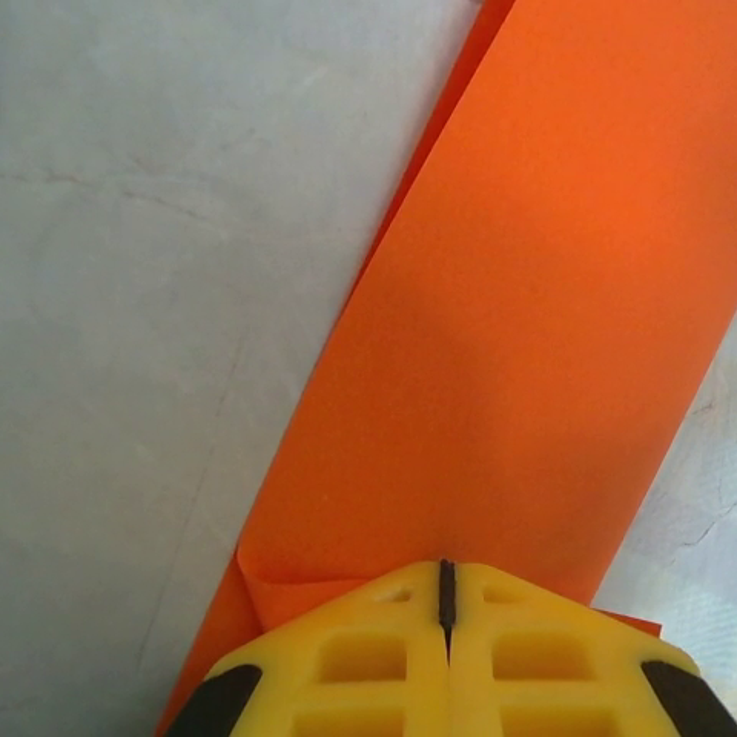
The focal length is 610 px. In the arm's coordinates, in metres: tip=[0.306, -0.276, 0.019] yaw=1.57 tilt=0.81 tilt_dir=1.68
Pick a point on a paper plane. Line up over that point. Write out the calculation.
Paper plane: pixel (559, 307)
Where the gripper would land: (435, 590)
Error right in the picture ≈ 0.027 m
Error up in the picture ≈ 0.040 m
Picture right, in the arm's axes = (cos(yaw), sin(yaw)) = (cos(1.57), sin(1.57)) = (0.001, 1.000)
Picture up, in the arm's axes = (-sin(yaw), cos(yaw)) = (-1.000, 0.001)
Move = error right · picture right + error up · picture up = 0.027 · (0.001, 1.000) + 0.040 · (-1.000, 0.001) = (-0.040, 0.027) m
Goal = tip + move = (0.306, -0.276) + (-0.040, 0.027) = (0.266, -0.249) m
Length of the move = √((-0.040)² + 0.027²) = 0.048 m
Lined up already (within 0.02 m)? 0.048 ≥ 0.02, so no
